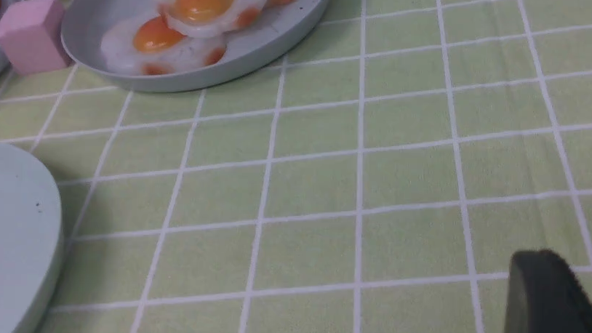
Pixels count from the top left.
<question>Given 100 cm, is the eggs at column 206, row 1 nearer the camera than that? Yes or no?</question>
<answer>yes</answer>
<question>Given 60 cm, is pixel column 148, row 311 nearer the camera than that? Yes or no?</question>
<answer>yes</answer>
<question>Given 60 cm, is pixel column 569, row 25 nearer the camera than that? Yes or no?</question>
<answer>yes</answer>
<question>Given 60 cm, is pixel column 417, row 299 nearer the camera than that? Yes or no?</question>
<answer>yes</answer>
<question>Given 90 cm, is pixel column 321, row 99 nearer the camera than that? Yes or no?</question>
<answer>yes</answer>
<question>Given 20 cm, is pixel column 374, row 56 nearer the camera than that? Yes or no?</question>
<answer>no</answer>
